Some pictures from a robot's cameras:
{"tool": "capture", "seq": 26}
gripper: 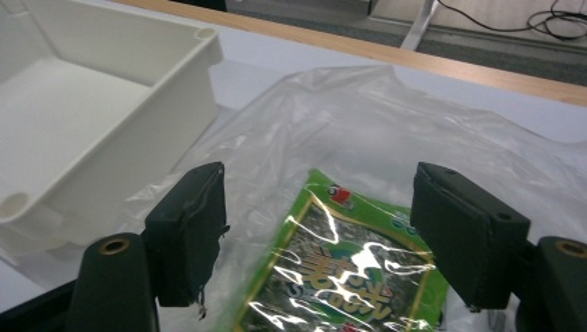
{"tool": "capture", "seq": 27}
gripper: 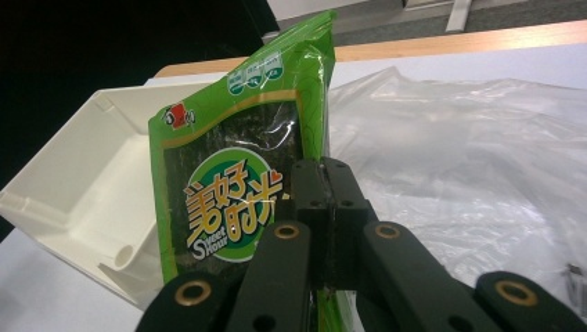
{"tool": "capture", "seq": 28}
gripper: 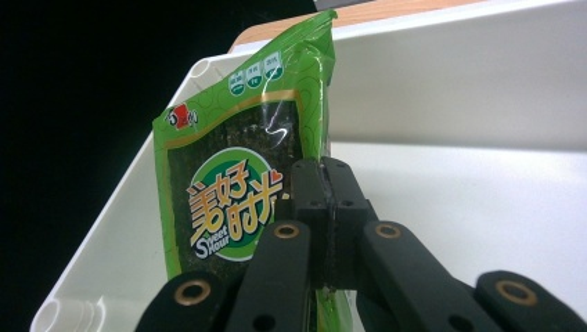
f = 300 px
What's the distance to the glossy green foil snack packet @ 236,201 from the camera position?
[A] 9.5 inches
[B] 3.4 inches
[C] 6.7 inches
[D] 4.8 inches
D

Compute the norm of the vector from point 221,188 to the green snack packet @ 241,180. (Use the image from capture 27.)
0.5 inches

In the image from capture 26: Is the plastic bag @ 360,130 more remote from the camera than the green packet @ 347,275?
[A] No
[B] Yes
B

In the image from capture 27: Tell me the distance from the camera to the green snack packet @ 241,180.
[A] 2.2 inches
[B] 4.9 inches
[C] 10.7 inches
B

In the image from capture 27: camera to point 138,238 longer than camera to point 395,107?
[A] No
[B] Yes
B

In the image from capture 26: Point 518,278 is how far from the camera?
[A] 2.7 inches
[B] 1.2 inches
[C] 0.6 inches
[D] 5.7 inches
A

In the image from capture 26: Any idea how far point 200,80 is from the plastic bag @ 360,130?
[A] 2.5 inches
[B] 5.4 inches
B

